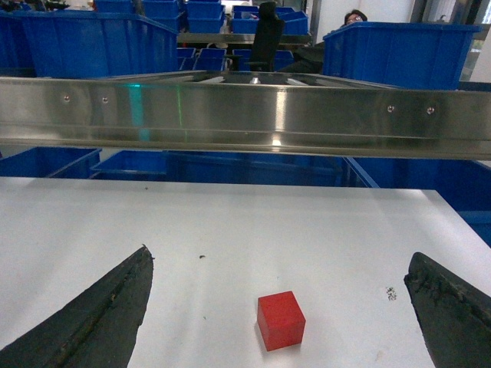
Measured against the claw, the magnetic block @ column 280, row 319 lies right.
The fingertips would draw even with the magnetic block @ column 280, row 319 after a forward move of 0.102 meters.
